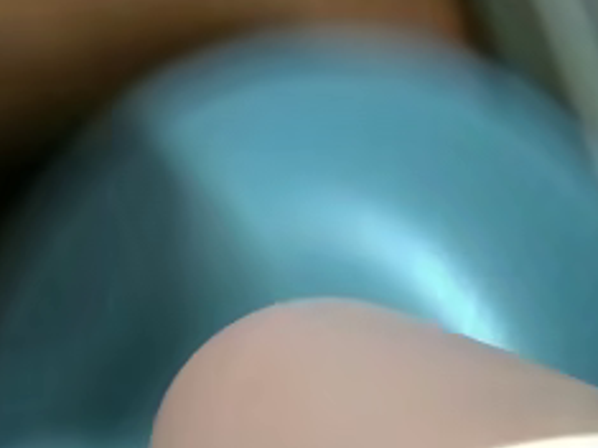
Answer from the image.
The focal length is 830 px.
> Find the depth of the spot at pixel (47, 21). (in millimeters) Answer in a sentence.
The distance from the camera to the spot at pixel (47, 21) is 205 millimeters.
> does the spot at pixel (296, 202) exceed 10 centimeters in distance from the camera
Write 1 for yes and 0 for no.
1
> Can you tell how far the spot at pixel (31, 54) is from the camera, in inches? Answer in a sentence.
The spot at pixel (31, 54) has a depth from the camera of 7.9 inches.
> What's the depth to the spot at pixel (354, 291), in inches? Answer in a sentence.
The spot at pixel (354, 291) sits 8.9 inches from the camera.
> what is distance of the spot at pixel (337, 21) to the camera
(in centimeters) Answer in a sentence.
The z-distance from the camera to the spot at pixel (337, 21) is 26.6 centimeters.
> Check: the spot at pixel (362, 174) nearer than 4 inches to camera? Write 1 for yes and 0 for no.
0
